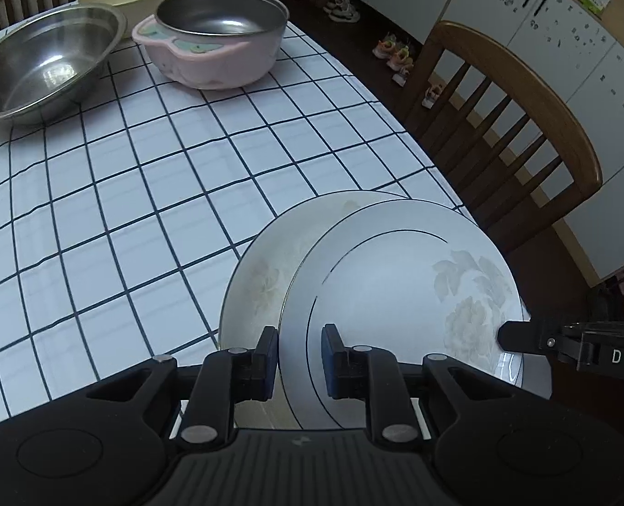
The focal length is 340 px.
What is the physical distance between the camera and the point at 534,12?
3.408ft

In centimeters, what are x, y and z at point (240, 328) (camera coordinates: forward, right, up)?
(15.9, -3.4, -3.6)

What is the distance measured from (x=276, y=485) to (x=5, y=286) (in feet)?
0.788

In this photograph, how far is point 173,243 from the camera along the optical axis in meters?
0.216

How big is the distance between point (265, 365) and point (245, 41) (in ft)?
0.799

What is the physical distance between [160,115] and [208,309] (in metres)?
0.179

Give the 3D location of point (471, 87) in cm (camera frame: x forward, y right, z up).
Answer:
(157.4, 88.2, 90.4)

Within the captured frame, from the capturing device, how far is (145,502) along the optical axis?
0.125ft

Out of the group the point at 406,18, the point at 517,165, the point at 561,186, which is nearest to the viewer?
the point at 517,165

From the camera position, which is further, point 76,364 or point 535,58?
point 535,58

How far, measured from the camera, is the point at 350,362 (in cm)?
10.5

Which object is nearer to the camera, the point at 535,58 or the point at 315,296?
the point at 315,296

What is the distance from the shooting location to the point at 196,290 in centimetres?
20.6

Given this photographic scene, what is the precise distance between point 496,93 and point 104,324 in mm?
1885

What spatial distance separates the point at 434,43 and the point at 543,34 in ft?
3.718

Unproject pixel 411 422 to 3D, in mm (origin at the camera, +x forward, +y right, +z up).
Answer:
(63, 21, -35)

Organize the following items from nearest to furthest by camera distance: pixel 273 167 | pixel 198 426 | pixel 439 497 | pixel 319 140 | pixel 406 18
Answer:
pixel 439 497 < pixel 198 426 < pixel 273 167 < pixel 319 140 < pixel 406 18

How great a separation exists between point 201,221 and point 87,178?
0.103 metres

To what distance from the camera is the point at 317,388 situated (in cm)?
15.0

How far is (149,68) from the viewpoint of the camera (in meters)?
0.286

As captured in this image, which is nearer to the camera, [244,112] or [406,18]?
[244,112]

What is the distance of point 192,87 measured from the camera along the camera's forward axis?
26.3 centimetres

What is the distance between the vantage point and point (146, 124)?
0.254 meters
